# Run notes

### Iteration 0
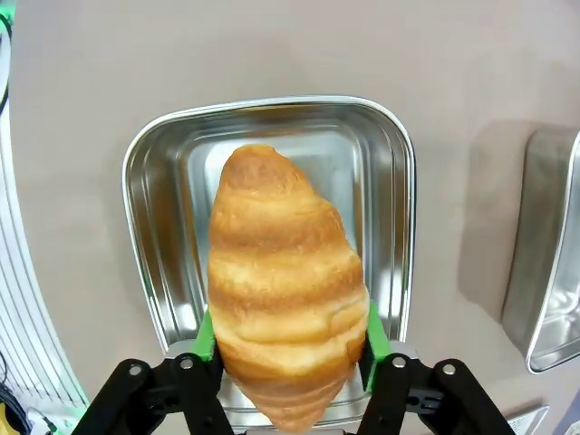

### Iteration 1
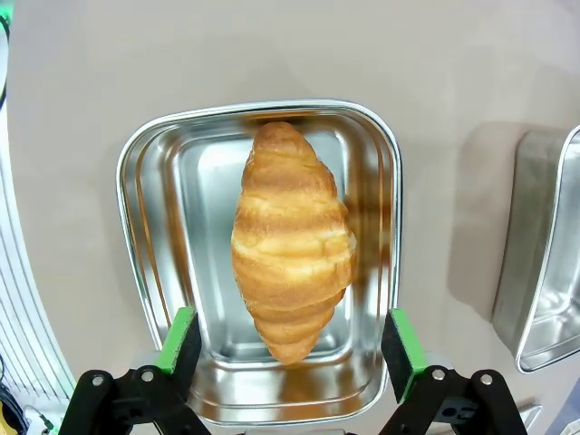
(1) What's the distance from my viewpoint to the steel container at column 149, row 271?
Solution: The steel container at column 149, row 271 sits 156 millimeters from the camera.
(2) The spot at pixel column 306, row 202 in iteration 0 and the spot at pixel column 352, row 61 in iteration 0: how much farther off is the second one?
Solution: Relative to the spot at pixel column 306, row 202 in iteration 0, the spot at pixel column 352, row 61 in iteration 0 is further back by 65 millimeters.
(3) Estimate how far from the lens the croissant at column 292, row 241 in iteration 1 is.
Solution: Relative to the camera, the croissant at column 292, row 241 in iteration 1 sits at a depth of 151 millimeters.
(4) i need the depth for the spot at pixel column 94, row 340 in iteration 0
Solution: Relative to the camera, the spot at pixel column 94, row 340 in iteration 0 sits at a depth of 222 millimeters.
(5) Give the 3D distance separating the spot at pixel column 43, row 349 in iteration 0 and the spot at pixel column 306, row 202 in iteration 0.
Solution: The estimated distance from the spot at pixel column 306, row 202 in iteration 0 to the spot at pixel column 43, row 349 in iteration 0 is 532 millimeters.
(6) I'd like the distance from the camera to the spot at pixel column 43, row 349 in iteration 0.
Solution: From the lens, the spot at pixel column 43, row 349 in iteration 0 is about 389 millimeters away.
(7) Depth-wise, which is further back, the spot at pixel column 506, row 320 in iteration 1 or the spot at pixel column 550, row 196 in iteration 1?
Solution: Of the spot at pixel column 506, row 320 in iteration 1 and the spot at pixel column 550, row 196 in iteration 1, the one sitting further away is the spot at pixel column 506, row 320 in iteration 1.
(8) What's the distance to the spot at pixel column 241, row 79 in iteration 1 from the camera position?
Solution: The camera is separated from the spot at pixel column 241, row 79 in iteration 1 by 176 millimeters.
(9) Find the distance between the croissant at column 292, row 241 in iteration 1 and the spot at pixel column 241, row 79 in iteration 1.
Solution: The vector from the croissant at column 292, row 241 in iteration 1 to the spot at pixel column 241, row 79 in iteration 1 has a length of 99 millimeters.
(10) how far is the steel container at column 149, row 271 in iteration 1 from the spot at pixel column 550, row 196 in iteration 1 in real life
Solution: The vector from the spot at pixel column 550, row 196 in iteration 1 to the steel container at column 149, row 271 in iteration 1 has a length of 229 millimeters.
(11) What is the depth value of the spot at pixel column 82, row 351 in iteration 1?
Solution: From where the picture was taken, the spot at pixel column 82, row 351 in iteration 1 is about 228 millimeters away.
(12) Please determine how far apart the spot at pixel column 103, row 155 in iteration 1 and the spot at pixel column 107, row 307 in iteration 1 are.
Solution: The distance of the spot at pixel column 103, row 155 in iteration 1 from the spot at pixel column 107, row 307 in iteration 1 is about 114 millimeters.
